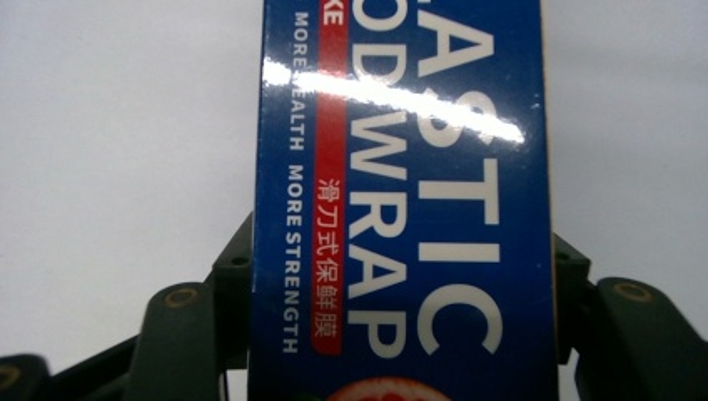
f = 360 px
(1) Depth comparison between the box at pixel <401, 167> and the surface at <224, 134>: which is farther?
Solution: The surface at <224, 134>.
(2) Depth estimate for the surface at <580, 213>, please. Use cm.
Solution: ~16.0 cm.
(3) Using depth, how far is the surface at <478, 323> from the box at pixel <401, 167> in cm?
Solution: ~3.2 cm.
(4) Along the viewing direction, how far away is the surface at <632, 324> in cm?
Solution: ~6.0 cm.
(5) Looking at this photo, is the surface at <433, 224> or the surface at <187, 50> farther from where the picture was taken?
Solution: The surface at <187, 50>.
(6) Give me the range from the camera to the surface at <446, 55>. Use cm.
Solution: ~7.3 cm.
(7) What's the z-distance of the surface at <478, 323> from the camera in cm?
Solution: ~6.7 cm.
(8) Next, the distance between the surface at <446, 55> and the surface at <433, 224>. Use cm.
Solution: ~3.4 cm.
